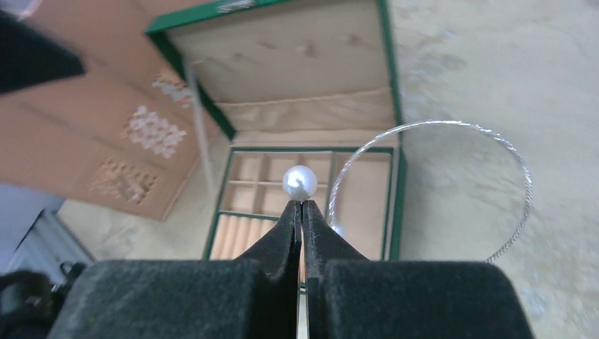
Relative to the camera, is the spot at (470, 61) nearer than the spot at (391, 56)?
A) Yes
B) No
B
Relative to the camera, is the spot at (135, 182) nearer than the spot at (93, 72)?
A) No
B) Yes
A
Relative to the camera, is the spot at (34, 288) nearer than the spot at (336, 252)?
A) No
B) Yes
A
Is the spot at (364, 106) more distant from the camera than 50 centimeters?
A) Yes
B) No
B
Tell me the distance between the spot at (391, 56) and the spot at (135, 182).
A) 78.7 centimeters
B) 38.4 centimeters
B
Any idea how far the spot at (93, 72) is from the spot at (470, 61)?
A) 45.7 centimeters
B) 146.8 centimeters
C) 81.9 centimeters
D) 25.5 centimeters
A
